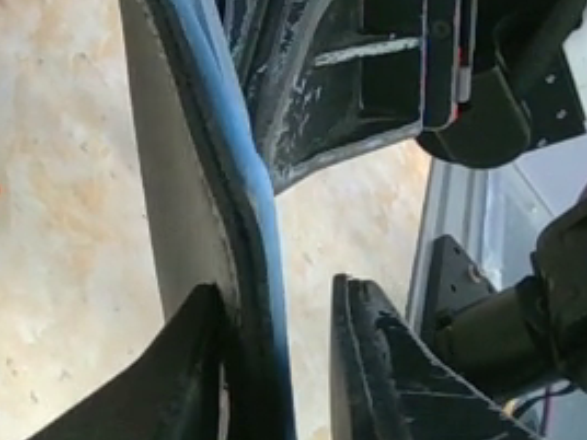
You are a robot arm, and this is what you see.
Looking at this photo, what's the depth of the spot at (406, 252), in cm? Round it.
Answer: Somewhere near 62 cm.
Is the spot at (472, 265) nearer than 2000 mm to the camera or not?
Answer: Yes.
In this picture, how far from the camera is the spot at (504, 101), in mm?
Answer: Around 347 mm.
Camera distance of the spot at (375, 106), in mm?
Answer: The depth is 244 mm.
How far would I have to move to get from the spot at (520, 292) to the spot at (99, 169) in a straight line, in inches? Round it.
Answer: ~10 in
